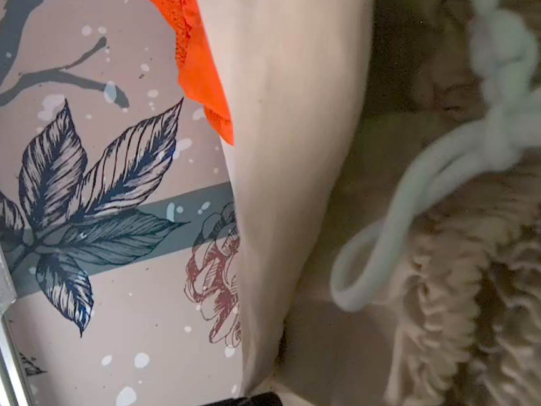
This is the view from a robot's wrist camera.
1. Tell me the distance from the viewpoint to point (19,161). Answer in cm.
around 68.2 centimetres
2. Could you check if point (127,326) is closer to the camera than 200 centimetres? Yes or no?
yes
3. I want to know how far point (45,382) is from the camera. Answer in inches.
around 27.9 inches
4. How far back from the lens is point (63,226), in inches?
around 27.6 inches
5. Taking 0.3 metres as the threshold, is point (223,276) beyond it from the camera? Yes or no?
yes
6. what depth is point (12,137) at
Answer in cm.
around 67.7 centimetres
